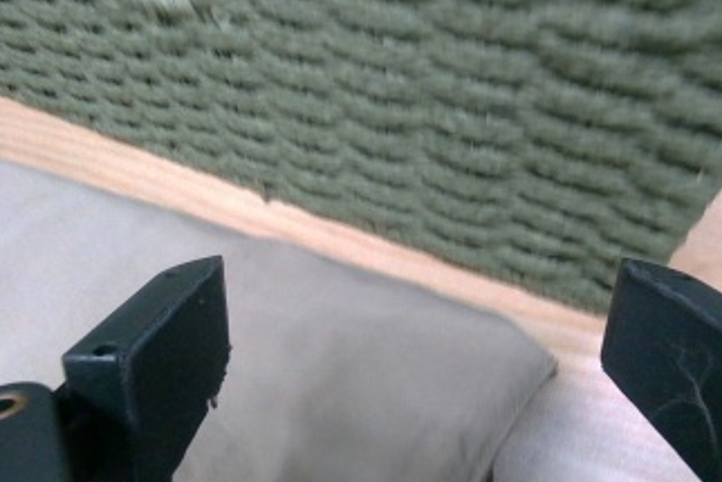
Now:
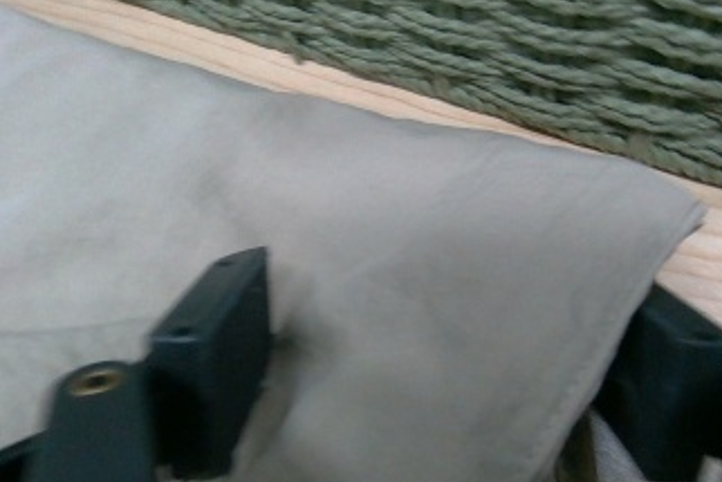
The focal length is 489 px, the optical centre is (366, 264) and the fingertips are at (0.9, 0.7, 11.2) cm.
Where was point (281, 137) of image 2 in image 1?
[249, 277]
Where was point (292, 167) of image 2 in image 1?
[257, 301]
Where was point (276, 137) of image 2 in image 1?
[246, 277]
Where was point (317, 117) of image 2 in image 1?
[278, 261]
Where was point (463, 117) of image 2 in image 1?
[397, 254]
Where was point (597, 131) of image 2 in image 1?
[500, 271]
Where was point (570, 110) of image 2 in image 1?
[478, 255]
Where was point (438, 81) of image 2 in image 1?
[378, 225]
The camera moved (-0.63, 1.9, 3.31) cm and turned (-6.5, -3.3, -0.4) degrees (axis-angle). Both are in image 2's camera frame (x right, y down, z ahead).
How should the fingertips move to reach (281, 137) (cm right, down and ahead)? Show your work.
In image 1: (249, 277)
Lens distortion: small
Without the rotation = (249, 277) rotated by (6.5, 3.3, 0.4) degrees = (278, 221)
Shift in y = 221 - 137 = 84 px
Pixels from centre = 221 - 264 = -43 px
Depth = (focal length · move down - pixels from centre · move ahead) / shift = (489 · 1.9 - (-43) · 3.31) / 84 = (929.1 - (-142.33)) / 84 = 1071.43 / 84 = 12.8 cm
Right of the camera = (x - centre x) · depth / focal length = (281 - 366) · 12.8 / 489 = -2.2 cm
Down from the camera = (y - centre y) · depth / focal length = (137 - 264) · 12.8 / 489 = -3.3 cm
Offset = (right, down, depth) - fingertips = (-2.2, -3.3, 12.8) - (0.9, 0.7, 11.2) = (-3.1, -4.0, 1.6) cm
Between the fingers? no
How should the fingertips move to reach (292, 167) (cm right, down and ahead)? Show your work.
In image 1: (257, 301)
Lens distortion: small
Without the rotation = (257, 301) rotated by (6.5, 3.3, 0.4) degrees = (286, 245)
Shift in y = 245 - 167 = 78 px
Pixels from centre = 245 - 264 = -19 px
Depth = (focal length · move down - pixels from centre · move ahead) / shift = (489 · 1.9 - (-19) · 3.31) / 78 = (929.1 - (-62.89)) / 78 = 991.99 / 78 = 12.7 cm
Right of the camera = (x - centre x) · depth / focal length = (292 - 366) · 12.7 / 489 = -1.9 cm
Down from the camera = (y - centre y) · depth / focal length = (167 - 264) · 12.7 / 489 = -2.5 cm
Offset = (right, down, depth) - fingertips = (-1.9, -2.5, 12.7) - (0.9, 0.7, 11.2) = (-2.8, -3.2, 1.5) cm
Between the fingers? no
